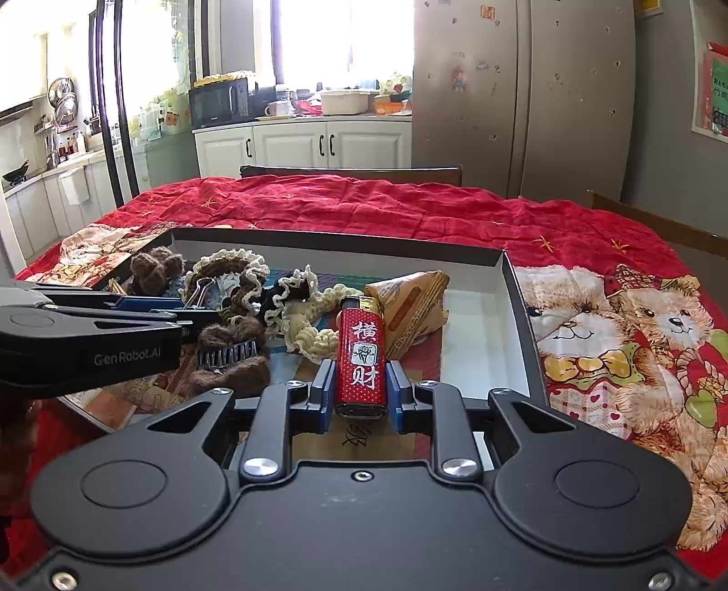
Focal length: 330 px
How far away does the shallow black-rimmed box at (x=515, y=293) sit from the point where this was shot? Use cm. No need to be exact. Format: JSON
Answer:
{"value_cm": 21}
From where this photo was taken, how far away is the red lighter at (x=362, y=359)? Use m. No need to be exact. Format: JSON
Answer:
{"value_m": 0.14}
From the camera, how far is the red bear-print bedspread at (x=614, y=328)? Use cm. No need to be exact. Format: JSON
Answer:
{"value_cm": 22}
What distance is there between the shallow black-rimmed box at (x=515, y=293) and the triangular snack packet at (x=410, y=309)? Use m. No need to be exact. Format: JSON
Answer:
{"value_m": 0.08}
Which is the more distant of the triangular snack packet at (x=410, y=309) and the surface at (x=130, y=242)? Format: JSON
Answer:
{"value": "surface at (x=130, y=242)"}
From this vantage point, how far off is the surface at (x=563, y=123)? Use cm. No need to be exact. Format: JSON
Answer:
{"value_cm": 101}
